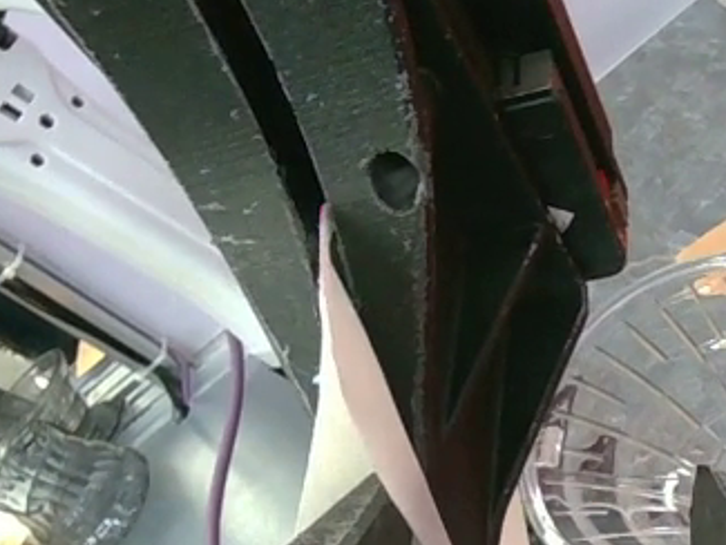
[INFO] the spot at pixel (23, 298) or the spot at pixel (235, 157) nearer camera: the spot at pixel (235, 157)
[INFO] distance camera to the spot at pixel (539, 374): 18.6 centimetres
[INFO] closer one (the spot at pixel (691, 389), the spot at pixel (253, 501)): the spot at pixel (691, 389)
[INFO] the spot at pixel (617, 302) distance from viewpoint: 29.1 centimetres
